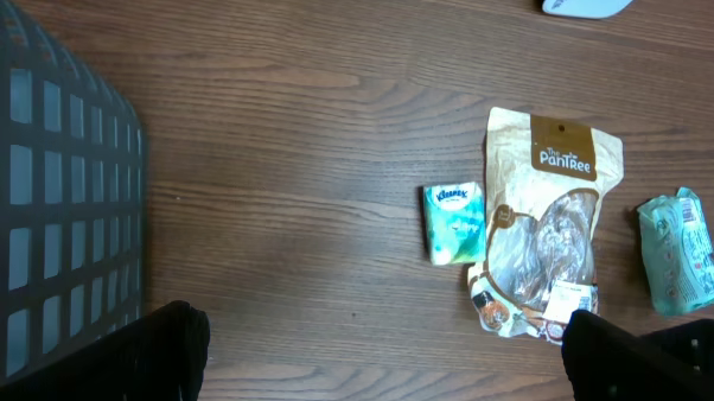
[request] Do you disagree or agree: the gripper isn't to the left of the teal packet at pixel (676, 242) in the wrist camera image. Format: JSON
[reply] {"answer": "disagree"}
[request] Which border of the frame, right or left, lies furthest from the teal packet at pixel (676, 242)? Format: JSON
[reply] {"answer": "left"}
